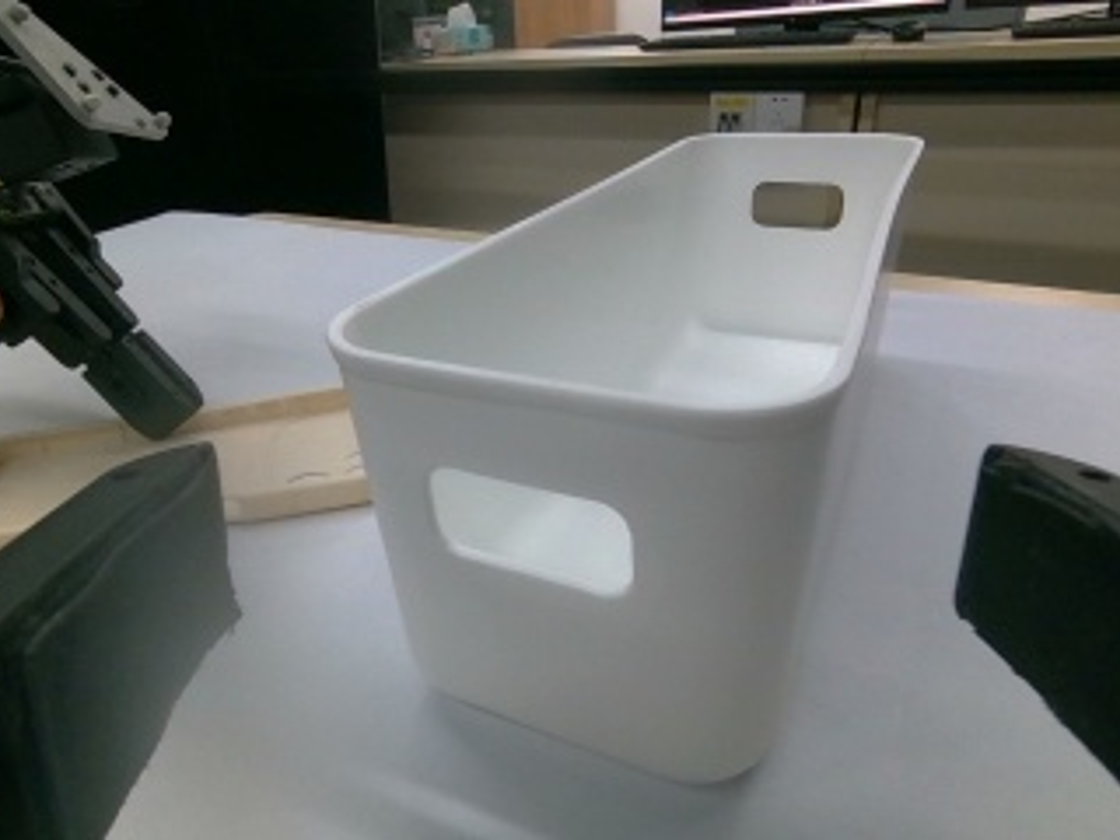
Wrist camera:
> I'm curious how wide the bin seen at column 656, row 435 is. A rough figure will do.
9 centimetres.
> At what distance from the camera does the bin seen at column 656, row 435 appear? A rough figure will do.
11 centimetres.
